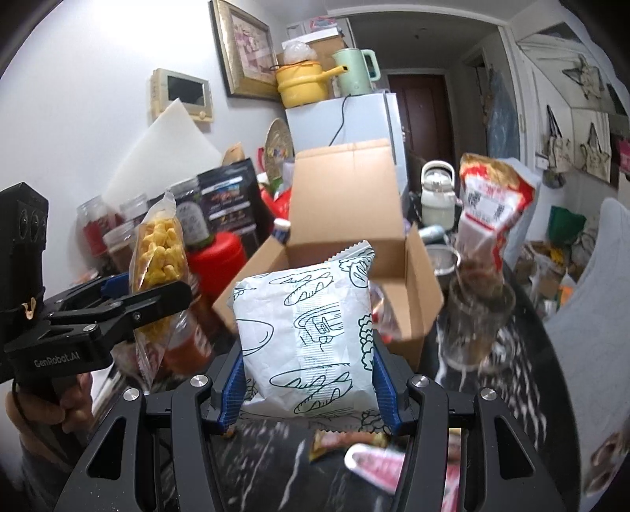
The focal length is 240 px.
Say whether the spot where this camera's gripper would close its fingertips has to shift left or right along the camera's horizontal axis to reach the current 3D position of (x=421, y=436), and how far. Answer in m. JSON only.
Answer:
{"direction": "right", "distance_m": 0.029}

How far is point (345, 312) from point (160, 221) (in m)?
0.119

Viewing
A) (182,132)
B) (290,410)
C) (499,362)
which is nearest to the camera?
(290,410)

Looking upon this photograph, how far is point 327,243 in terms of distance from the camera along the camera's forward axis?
457 mm

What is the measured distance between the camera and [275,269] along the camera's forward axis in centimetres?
43.4

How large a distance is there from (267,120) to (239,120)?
0.252 m

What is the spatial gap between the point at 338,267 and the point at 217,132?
2.537 ft

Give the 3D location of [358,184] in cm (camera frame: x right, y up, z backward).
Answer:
(9.8, 17.4, -47.0)

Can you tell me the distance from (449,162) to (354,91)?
310.5 centimetres

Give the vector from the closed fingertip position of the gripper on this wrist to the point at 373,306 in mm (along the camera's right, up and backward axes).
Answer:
(93, -19, -221)

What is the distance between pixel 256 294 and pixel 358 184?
422mm

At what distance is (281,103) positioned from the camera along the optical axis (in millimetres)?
1080

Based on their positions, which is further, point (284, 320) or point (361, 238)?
point (361, 238)

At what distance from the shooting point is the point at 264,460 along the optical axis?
0.689 feet

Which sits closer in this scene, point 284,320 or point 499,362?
point 284,320

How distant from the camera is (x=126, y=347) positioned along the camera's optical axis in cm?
29.4

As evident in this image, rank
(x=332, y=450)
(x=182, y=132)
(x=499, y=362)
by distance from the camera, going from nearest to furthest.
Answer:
(x=332, y=450) < (x=499, y=362) < (x=182, y=132)

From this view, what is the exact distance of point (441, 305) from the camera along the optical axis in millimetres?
214

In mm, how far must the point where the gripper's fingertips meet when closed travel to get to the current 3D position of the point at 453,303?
187

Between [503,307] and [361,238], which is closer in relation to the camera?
[503,307]

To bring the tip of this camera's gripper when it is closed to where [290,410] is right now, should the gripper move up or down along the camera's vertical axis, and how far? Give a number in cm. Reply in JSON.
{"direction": "down", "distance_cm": 1.9}

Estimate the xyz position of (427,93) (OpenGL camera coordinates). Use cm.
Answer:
(174.6, 262.6, -260.8)

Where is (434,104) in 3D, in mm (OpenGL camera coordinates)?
(1857, 2468, -2666)

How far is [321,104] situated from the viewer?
893mm

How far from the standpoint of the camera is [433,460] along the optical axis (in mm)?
40

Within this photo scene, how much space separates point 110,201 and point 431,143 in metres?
3.937

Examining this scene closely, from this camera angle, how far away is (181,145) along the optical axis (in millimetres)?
495
